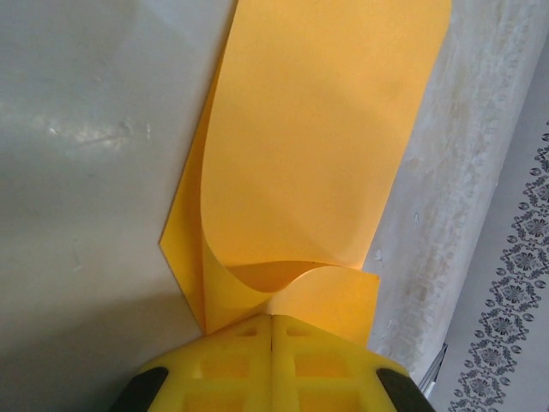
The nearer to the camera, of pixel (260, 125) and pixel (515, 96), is pixel (260, 125).
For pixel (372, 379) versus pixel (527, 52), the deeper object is pixel (527, 52).
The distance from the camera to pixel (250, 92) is 6.8 cm.
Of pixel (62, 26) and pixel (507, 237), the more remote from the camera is pixel (507, 237).
